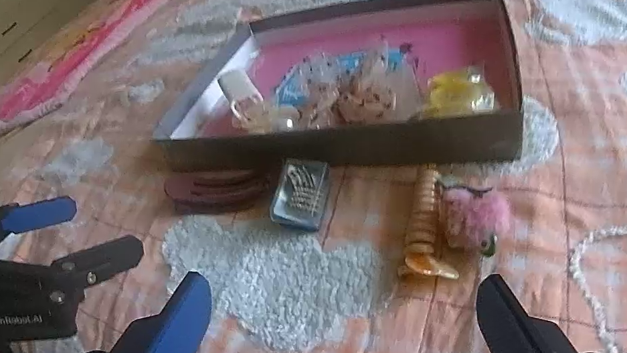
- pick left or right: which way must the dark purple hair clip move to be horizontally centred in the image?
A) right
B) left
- A)
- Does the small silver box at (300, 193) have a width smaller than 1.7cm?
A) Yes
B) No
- B)
